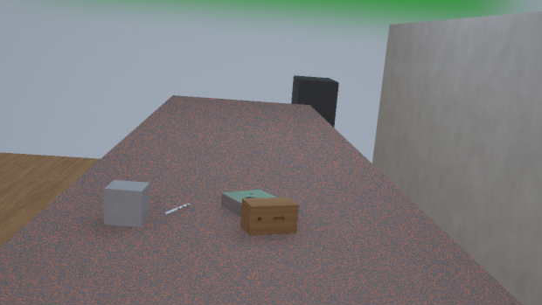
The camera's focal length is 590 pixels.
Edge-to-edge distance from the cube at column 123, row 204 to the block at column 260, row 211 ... 117 mm
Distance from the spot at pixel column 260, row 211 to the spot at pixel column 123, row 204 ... 162 mm
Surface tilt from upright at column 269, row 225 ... 1 degree
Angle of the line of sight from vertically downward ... 80 degrees
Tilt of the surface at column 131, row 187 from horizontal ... 2 degrees
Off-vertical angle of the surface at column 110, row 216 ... 0 degrees
